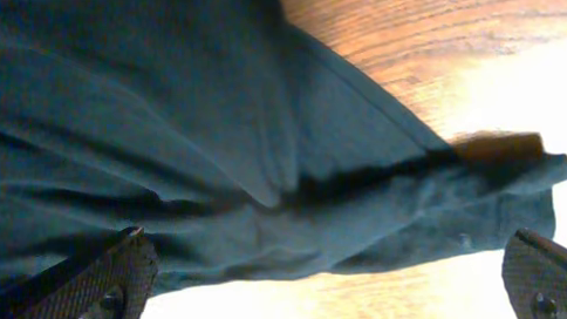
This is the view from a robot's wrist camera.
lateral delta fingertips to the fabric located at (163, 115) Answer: left: 8.4 cm
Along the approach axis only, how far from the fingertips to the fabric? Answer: approx. 10.1 cm
